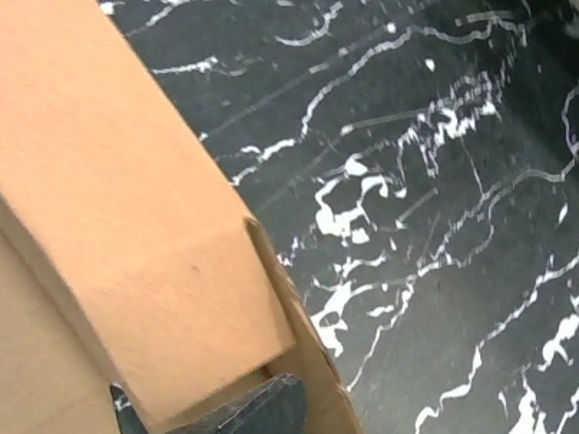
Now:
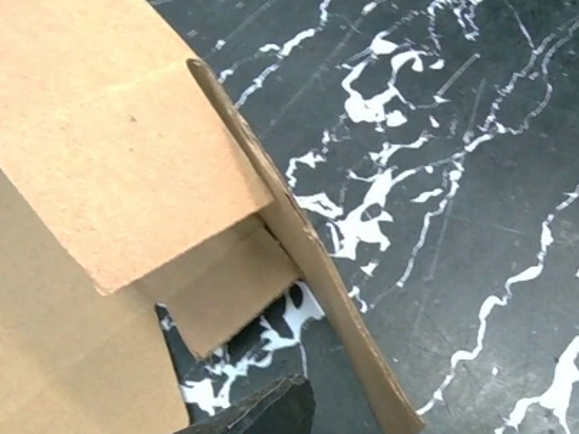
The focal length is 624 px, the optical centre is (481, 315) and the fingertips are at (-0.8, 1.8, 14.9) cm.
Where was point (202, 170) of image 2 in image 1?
[244, 316]
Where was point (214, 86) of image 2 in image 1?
[264, 244]
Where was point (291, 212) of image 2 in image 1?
[315, 354]
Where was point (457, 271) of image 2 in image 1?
[400, 382]
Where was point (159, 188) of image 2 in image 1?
[209, 331]
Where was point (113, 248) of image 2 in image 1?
[166, 383]
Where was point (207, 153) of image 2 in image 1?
[250, 301]
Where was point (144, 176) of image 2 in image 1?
[198, 320]
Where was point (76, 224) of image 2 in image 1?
[138, 361]
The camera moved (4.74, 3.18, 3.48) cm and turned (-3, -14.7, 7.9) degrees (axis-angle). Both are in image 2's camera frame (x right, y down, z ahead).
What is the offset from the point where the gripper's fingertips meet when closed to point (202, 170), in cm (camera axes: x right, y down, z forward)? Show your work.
Same point in image 1: (244, 316)
Lens distortion: small
With the camera's turn undone = (244, 316) rotated by (3, 14.7, -7.9) degrees = (414, 304)
Shift in x = 414 − 202 = 212 px
Pixels from centre = 414 − 481 = -67 px
Depth = (focal length × move right − pixels from centre × move ahead) / shift = (624 × 4.74 − (-67) × 3.48) / 212 = (2957.76 − (-233.16)) / 212 = 3190.92 / 212 = 15.1 cm
Right of the camera = (x − centre x) × depth / focal length = (202 − 481) × 15.1 / 624 = -6.8 cm
Down from the camera = (y − centre y) × depth / focal length = (170 − 315) × 15.1 / 624 = -3.5 cm
From the fingertips = (right, down, depth) − fingertips = (-6.8, -3.5, 15.1) − (-0.8, 1.8, 14.9) = (-6.0, -5.3, 0.2) cm
Between the fingers? no
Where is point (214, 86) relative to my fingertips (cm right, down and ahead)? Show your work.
Same point in image 1: (264, 244)
Lens distortion: small
With the camera's turn undone = (264, 244) rotated by (3, 14.7, -7.9) degrees = (422, 234)
Shift in x = 422 − 214 = 208 px
Pixels from centre = 422 − 481 = -59 px
Depth = (focal length × move right − pixels from centre × move ahead) / shift = (624 × 4.74 − (-59) × 3.48) / 208 = (2957.76 − (-205.32)) / 208 = 3163.08 / 208 = 15.2 cm
Right of the camera = (x − centre x) × depth / focal length = (214 − 481) × 15.2 / 624 = -6.5 cm
Down from the camera = (y − centre y) × depth / focal length = (86 − 315) × 15.2 / 624 = -5.6 cm
From the fingertips = (right, down, depth) − fingertips = (-6.5, -5.6, 15.2) − (-0.8, 1.8, 14.9) = (-5.7, -7.4, 0.3) cm
Between the fingers? no
